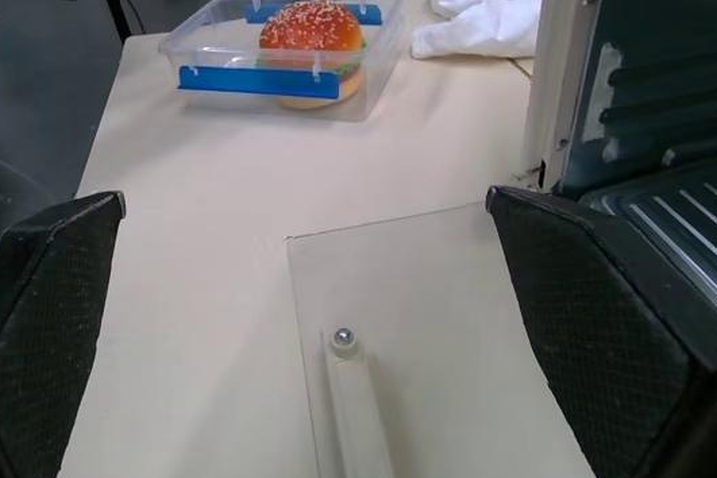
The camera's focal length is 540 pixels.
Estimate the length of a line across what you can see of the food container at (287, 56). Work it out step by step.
True size ≈ 20.4 cm
Edges: (169, 58), (397, 56)
Size in pixels = √((397 − 169)² + (58 − 56)²) = 228 px
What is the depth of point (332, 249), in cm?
33.8
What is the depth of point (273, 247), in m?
0.348
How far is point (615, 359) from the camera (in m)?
0.066
